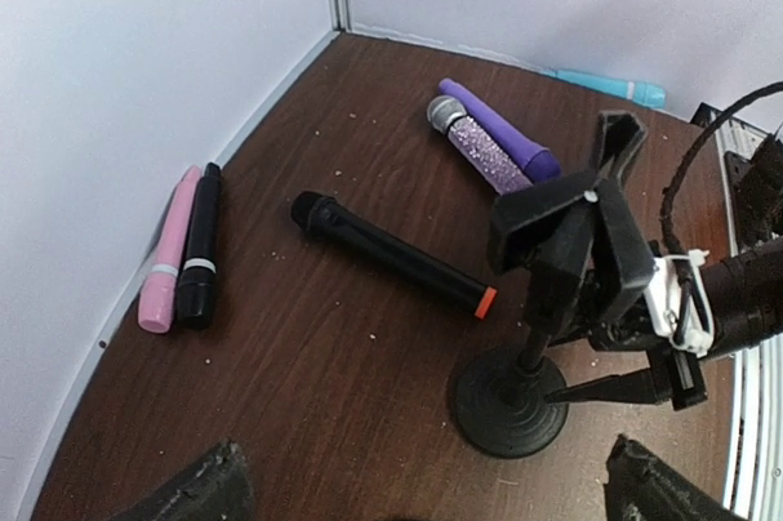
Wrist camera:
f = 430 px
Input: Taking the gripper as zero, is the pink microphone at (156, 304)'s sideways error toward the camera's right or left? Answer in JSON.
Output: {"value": "left"}
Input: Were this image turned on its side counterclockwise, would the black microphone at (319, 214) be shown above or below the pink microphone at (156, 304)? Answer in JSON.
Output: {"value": "above"}
